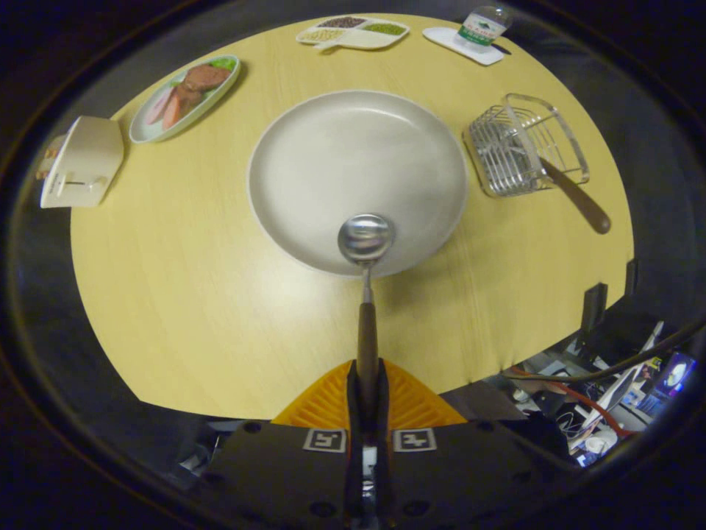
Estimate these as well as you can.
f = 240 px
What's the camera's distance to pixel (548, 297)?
~23.4 centimeters

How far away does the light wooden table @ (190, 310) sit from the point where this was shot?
~24.5 centimeters

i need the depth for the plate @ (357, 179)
~22.5 centimeters

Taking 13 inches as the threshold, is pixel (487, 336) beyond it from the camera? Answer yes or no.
No

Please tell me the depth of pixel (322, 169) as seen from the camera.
~22.3 centimeters

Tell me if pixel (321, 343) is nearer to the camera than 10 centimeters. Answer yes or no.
No

